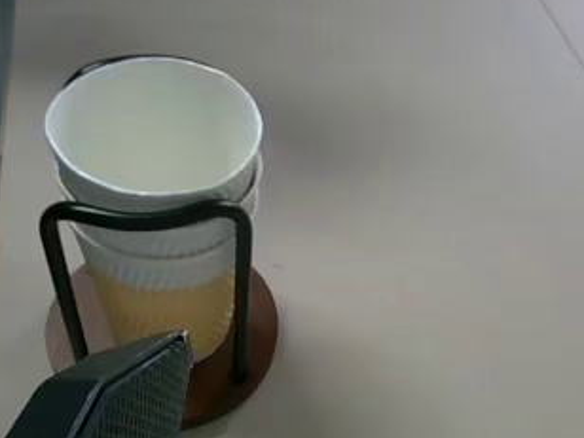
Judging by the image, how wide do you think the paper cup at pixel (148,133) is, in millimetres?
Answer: Roughly 70 millimetres
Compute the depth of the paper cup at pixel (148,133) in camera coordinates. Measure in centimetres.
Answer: Roughly 27.3 centimetres
